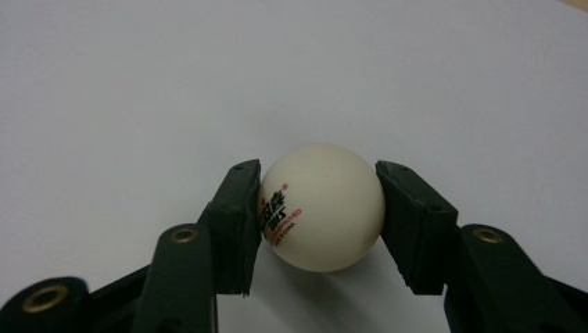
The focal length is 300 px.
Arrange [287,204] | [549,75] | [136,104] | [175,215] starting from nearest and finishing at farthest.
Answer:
[287,204]
[175,215]
[136,104]
[549,75]

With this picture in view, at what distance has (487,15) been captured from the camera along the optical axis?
190mm

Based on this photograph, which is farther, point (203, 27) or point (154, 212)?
point (203, 27)

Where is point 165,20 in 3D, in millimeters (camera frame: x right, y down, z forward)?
(-74, -85, 174)

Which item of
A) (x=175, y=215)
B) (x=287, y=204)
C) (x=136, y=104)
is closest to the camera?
(x=287, y=204)

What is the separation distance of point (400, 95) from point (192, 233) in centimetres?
12.6

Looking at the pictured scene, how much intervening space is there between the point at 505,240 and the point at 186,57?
0.158m

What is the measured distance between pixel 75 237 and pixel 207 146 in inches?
2.38

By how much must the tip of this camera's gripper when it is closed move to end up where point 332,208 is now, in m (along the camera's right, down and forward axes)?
(0.000, 0.003, -0.042)

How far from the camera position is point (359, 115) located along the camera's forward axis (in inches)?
5.77

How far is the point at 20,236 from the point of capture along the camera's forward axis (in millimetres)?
111

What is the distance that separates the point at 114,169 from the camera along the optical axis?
126 mm

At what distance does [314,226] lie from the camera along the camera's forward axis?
0.230ft

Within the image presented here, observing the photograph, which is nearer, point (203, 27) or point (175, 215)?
point (175, 215)

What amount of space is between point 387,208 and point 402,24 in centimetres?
14.2

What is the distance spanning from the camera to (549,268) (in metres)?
0.115

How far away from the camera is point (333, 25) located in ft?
0.585

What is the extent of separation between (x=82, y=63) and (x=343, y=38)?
14.0cm

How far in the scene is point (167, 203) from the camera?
120 millimetres

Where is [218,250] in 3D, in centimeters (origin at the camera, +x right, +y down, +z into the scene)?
(-1.8, 2.0, 7.3)

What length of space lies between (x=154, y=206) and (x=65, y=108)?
7.0 centimetres

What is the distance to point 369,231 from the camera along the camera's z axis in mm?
77

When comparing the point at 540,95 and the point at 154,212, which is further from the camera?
the point at 540,95

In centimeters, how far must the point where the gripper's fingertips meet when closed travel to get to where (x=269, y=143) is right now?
3.5

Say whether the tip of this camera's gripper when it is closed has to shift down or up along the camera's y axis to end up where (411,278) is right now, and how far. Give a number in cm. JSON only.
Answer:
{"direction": "down", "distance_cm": 2.2}

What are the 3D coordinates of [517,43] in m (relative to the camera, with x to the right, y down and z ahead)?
(0.133, -0.073, 0.178)

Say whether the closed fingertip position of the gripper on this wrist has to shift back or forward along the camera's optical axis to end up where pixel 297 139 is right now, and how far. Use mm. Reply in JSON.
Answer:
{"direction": "forward", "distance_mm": 26}
